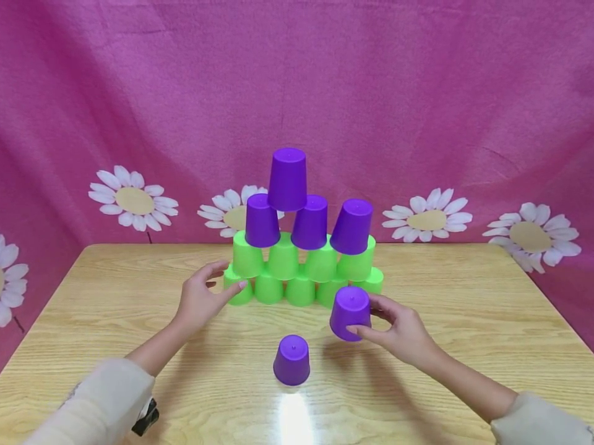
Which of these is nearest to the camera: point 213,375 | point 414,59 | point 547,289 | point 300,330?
point 414,59

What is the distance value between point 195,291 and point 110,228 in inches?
15.57

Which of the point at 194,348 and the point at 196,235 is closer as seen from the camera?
the point at 194,348

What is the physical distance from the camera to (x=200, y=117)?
48.7 centimetres

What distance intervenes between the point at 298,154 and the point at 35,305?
56.9cm

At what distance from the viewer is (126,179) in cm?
57.8

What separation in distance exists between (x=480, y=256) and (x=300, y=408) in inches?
21.28

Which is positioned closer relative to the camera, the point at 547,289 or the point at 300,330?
the point at 300,330

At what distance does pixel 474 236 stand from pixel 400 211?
20.9 centimetres

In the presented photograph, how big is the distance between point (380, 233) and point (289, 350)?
39.8cm

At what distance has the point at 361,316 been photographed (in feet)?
1.44

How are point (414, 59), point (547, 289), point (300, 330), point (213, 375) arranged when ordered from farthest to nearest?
point (547, 289), point (300, 330), point (213, 375), point (414, 59)

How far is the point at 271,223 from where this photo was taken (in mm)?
477

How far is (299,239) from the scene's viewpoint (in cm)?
50.3

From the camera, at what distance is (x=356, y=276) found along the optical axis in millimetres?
565

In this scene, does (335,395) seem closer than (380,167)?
Yes

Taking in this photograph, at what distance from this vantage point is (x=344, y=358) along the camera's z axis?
0.53 meters

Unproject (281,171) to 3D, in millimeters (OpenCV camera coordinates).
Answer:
(-21, -77, 421)

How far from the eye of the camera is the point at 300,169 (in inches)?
16.61

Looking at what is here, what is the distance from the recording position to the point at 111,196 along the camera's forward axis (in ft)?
1.98

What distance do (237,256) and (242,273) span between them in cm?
4.2

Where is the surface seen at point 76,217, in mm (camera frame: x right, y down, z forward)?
(-480, -11, 629)

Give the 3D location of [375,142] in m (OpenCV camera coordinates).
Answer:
(0.133, -0.153, 0.552)
